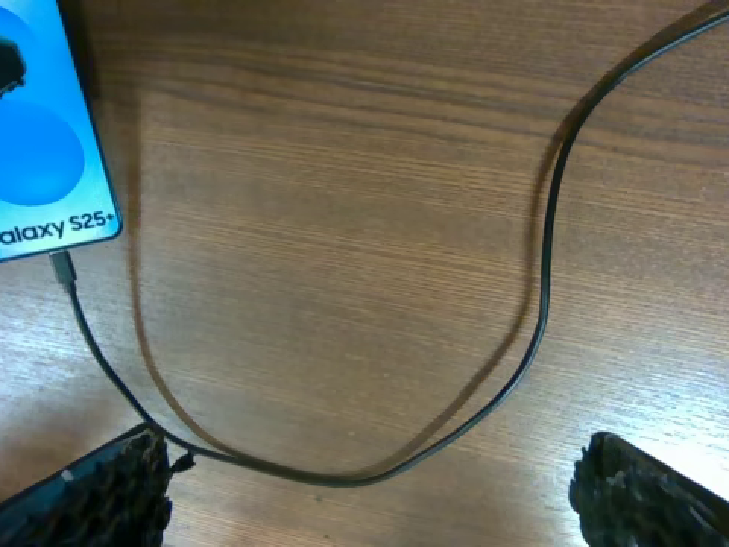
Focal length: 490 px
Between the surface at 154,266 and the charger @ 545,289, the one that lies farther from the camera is the surface at 154,266.
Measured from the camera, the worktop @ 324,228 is 28.9 centimetres away.
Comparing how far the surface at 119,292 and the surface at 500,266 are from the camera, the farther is the surface at 119,292.
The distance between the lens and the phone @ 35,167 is 28.0 centimetres.
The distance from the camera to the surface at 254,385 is 31.4 centimetres.
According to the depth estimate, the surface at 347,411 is 30.2 centimetres from the camera.
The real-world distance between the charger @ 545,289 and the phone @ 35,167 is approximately 29.1 centimetres.
